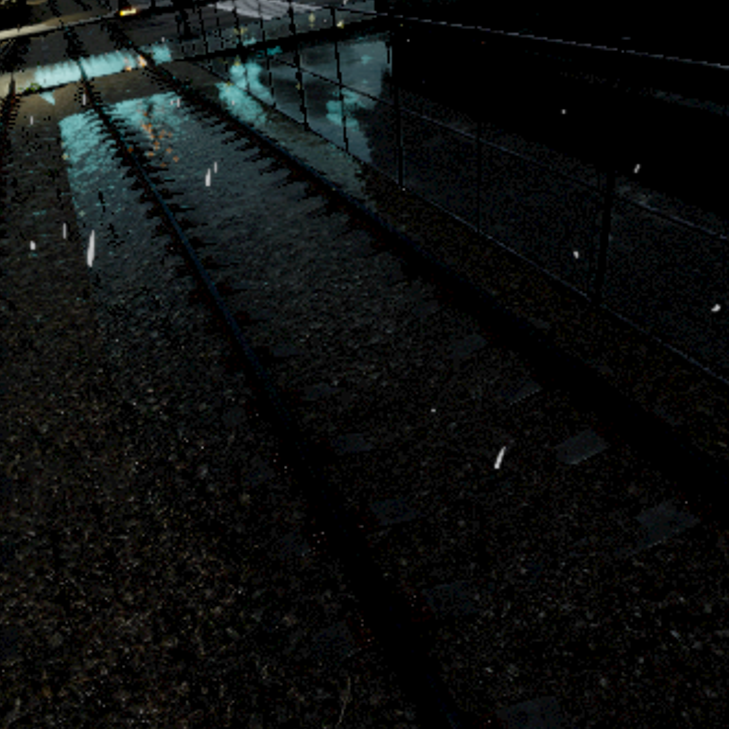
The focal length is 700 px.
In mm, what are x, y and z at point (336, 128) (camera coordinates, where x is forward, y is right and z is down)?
(13188, -622, -4323)

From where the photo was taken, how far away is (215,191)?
10354 mm

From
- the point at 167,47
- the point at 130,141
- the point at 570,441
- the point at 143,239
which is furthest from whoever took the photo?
the point at 167,47

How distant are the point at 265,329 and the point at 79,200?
20.5ft

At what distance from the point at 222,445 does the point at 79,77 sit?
67.4 feet

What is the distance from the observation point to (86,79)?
20582 mm

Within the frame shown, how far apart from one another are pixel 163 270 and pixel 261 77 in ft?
39.8

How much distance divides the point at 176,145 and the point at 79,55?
689 inches

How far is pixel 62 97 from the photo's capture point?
768 inches

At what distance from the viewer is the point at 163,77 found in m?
19.2

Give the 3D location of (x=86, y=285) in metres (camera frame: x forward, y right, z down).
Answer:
(8.18, -3.38, -0.94)

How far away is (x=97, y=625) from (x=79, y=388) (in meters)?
2.82

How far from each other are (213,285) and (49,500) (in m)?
2.93

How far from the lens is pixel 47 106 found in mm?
18813

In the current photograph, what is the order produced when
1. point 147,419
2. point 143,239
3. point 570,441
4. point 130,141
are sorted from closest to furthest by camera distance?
point 570,441, point 147,419, point 143,239, point 130,141

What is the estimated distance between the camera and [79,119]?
16.3 m

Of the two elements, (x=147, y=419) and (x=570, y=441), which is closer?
(x=570, y=441)

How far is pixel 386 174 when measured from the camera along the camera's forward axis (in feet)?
33.6

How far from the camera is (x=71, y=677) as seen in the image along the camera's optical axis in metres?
3.55

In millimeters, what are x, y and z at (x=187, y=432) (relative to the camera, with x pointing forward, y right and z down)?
(5387, -1427, 536)

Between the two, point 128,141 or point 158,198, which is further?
point 128,141

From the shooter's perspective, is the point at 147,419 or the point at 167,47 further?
the point at 167,47

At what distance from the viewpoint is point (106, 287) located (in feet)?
26.4
